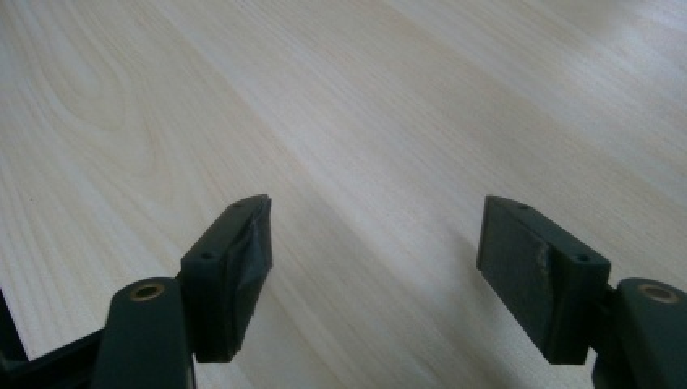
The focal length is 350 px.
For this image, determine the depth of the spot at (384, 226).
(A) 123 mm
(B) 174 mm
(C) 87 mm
(A) 123 mm
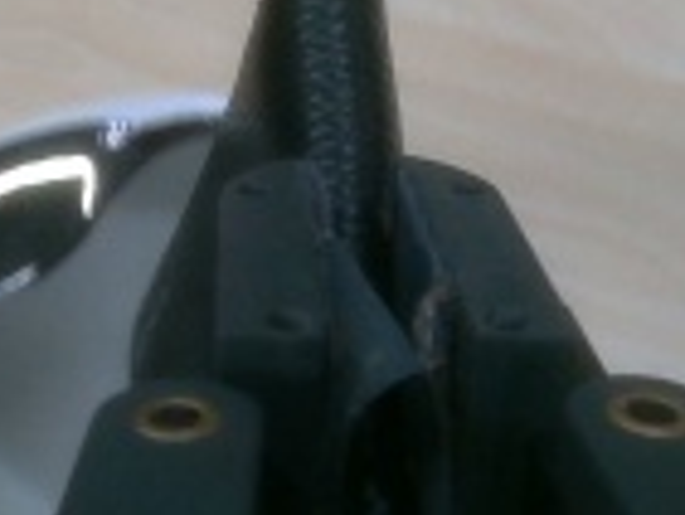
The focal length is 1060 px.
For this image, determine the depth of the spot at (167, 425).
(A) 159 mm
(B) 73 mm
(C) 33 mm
(B) 73 mm
